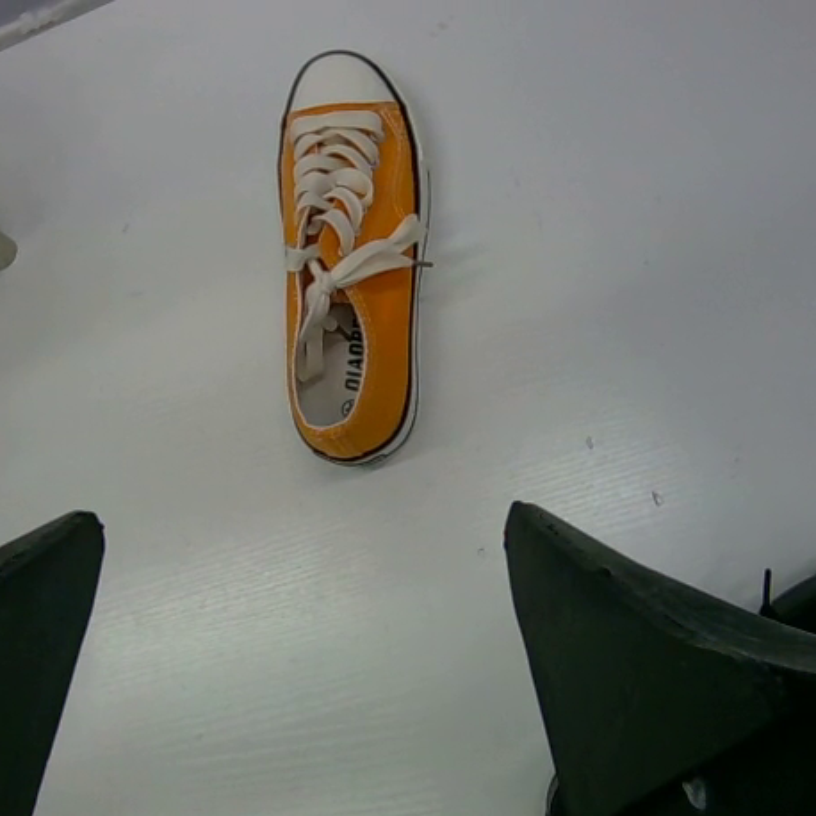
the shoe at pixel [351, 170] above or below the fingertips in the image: above
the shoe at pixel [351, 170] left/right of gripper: right
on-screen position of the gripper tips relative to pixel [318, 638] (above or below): above
